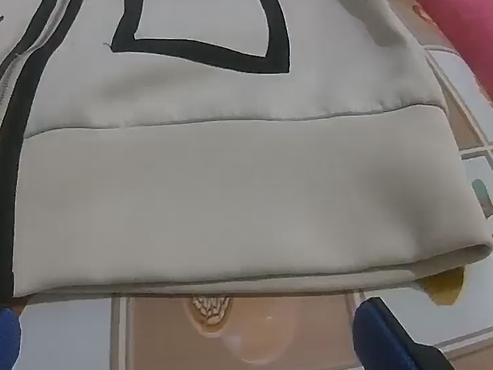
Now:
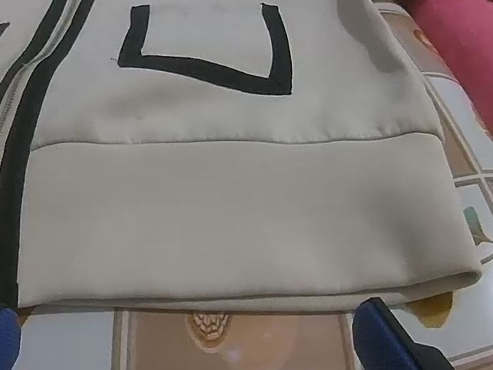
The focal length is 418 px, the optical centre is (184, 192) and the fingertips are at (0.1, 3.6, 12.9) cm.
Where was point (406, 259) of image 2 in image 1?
[413, 235]
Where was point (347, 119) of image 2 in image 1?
[346, 94]
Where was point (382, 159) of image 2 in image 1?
[384, 133]
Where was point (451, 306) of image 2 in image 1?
[463, 282]
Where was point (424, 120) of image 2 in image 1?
[426, 92]
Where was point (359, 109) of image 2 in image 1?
[358, 84]
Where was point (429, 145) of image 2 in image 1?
[432, 117]
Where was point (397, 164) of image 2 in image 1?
[400, 138]
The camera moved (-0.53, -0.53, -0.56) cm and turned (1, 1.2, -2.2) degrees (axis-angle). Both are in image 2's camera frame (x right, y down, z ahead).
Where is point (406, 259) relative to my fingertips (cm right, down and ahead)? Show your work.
Match in image 1: (413, 235)
Lens distortion: too large to triangulate
Estimated depth ≈ 17.3 cm
Right of the camera ≈ 10.3 cm
Down from the camera ≈ 3.1 cm
Offset = (right, down, depth) − fingertips = (10.3, 3.1, 17.3) − (0.1, 3.6, 12.9) = (10.2, -0.5, 4.4) cm
Would closing now pinch that exact spot? no
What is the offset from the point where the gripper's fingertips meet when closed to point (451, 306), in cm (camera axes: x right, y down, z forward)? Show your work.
Match in image 1: (463, 282)
Lens distortion: too large to triangulate
Estimated depth ≈ 16.2 cm
Right of the camera ≈ 12.6 cm
Down from the camera ≈ 5.3 cm
Offset = (right, down, depth) − fingertips = (12.6, 5.3, 16.2) − (0.1, 3.6, 12.9) = (12.5, 1.7, 3.3) cm
Would closing now pinch that exact spot? no
